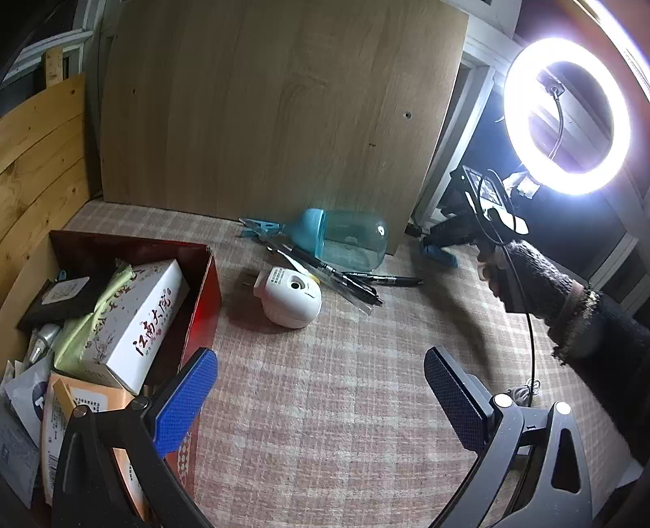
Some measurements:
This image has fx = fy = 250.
What's the minimum gripper opening that fits around the white plug-in charger at [289, 295]?
About 71 millimeters
What's the range from the camera to the white plug-in charger at [289, 295]?
About 240 millimeters
Work out how far the bottle at [350, 241] is from the white plug-in charger at [289, 295].
About 132 millimeters
